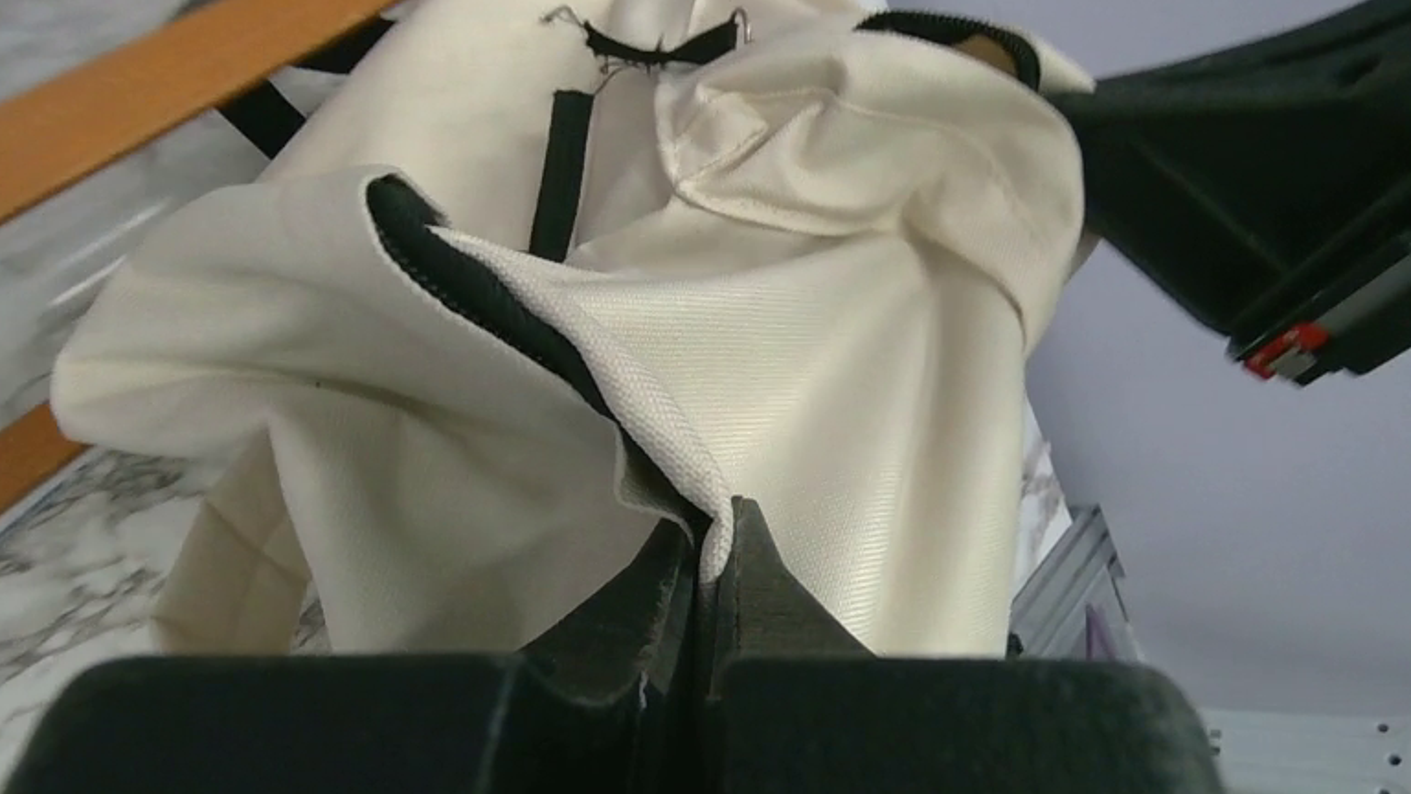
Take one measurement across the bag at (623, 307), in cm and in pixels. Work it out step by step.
Actual span ≈ 21.1 cm
Endpoints: (96, 305), (1050, 310)
Span in pixels = sqrt((1050 - 96)^2 + (310 - 305)^2) = 954 px
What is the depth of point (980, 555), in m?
0.190
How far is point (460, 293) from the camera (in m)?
0.134
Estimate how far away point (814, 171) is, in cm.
19.2
